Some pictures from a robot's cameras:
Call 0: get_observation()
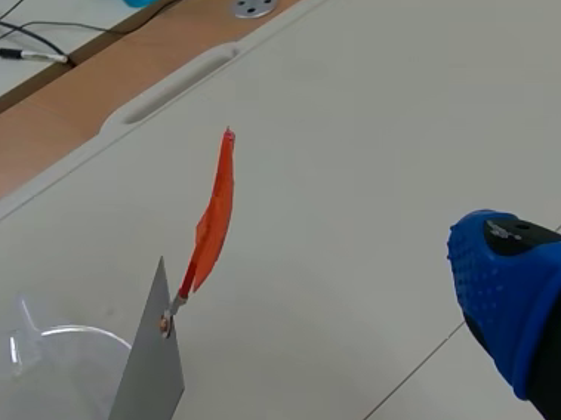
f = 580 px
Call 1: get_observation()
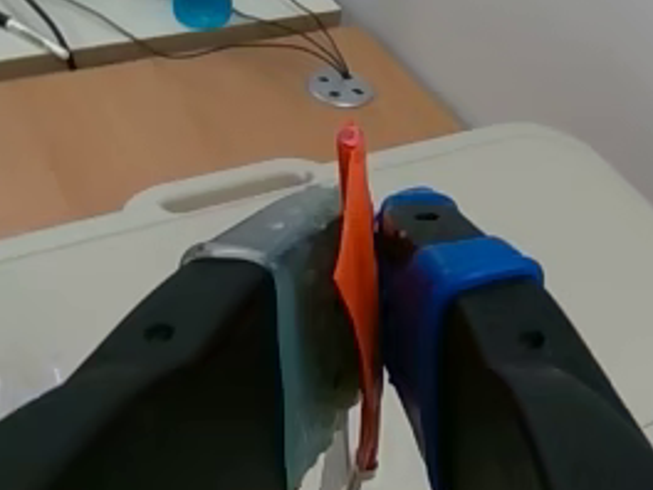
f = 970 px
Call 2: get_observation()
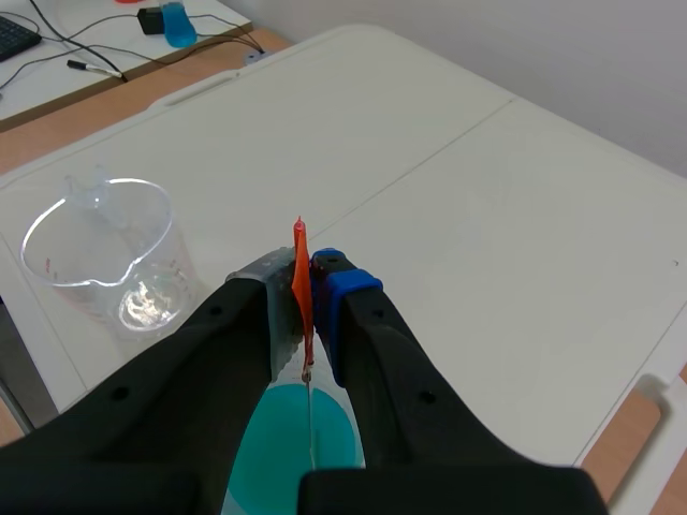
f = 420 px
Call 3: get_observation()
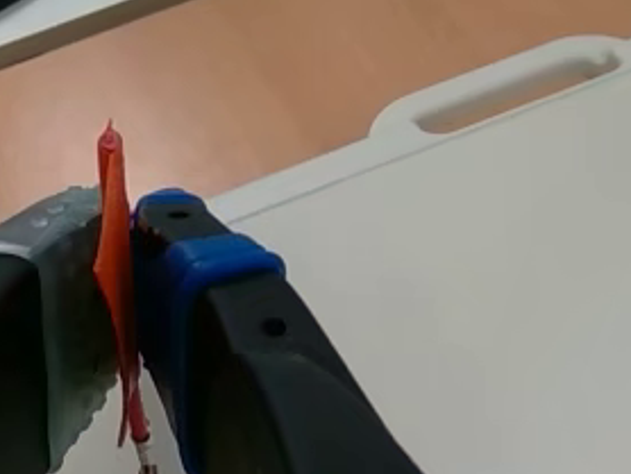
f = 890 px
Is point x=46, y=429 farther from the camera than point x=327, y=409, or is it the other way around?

point x=46, y=429

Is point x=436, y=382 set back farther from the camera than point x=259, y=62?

nope

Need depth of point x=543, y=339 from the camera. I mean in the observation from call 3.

348 mm

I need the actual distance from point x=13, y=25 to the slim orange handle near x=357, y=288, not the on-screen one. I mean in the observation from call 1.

1072 mm

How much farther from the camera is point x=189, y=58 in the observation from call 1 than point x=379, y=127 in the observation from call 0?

755 mm

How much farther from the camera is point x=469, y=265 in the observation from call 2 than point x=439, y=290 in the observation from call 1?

264 mm

